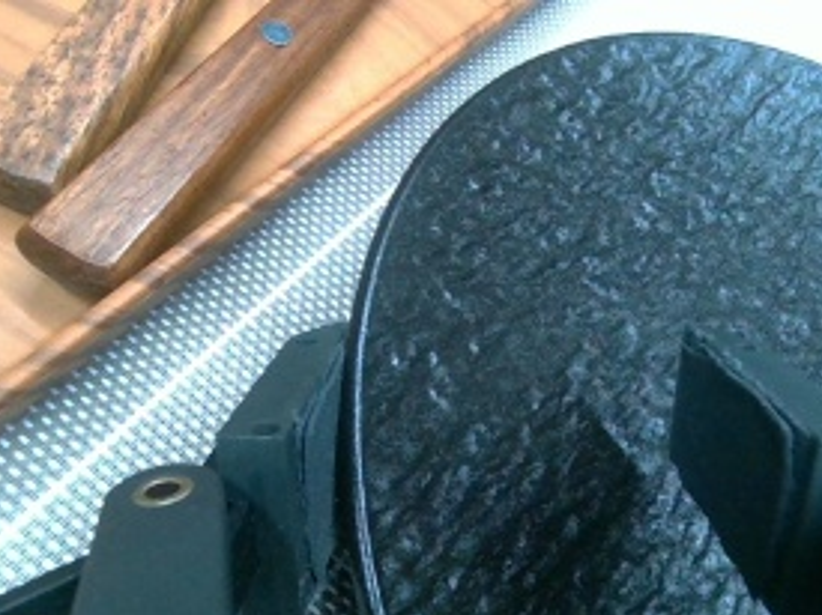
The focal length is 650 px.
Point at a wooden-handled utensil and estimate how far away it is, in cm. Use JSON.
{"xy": [103, 228], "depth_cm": 9.4}
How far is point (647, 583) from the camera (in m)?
0.101
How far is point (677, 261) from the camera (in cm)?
13.4
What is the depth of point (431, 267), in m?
0.102
